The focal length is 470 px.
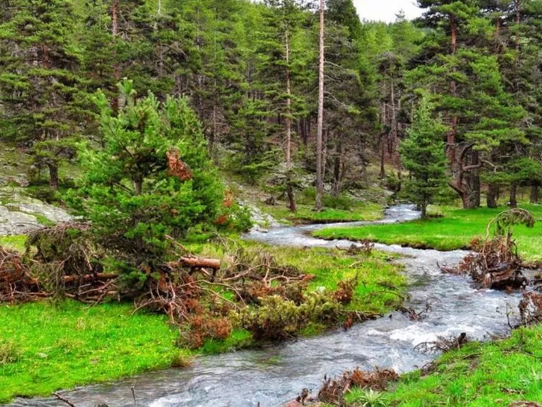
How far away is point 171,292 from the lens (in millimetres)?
15157

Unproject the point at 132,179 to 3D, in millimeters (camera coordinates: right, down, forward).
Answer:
(-4613, -785, 15669)

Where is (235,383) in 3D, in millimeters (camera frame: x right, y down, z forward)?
(-791, 3970, 10349)

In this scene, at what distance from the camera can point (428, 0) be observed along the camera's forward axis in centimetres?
4497

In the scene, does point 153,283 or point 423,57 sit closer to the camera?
point 153,283

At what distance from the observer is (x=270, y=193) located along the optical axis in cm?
5163

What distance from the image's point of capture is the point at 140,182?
1564cm

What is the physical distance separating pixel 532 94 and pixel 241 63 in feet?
118

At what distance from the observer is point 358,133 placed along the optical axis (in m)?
59.1

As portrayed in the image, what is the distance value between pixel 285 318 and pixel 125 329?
451cm

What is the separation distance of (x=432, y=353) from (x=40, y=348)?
984 cm

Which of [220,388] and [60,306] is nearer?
[220,388]

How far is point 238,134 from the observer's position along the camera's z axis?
5525cm

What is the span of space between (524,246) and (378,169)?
156 feet

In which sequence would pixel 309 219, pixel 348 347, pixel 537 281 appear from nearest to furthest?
pixel 348 347, pixel 537 281, pixel 309 219

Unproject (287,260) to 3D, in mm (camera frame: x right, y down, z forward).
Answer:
(788, 2712, 22147)

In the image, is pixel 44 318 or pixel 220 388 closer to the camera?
pixel 220 388

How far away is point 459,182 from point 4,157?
144 feet

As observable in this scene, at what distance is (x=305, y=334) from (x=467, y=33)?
41364 millimetres

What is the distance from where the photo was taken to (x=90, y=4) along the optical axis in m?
60.7

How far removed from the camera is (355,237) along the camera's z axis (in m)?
32.2

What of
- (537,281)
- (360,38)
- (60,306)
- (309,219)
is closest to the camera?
(60,306)

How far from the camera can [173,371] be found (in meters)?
11.1
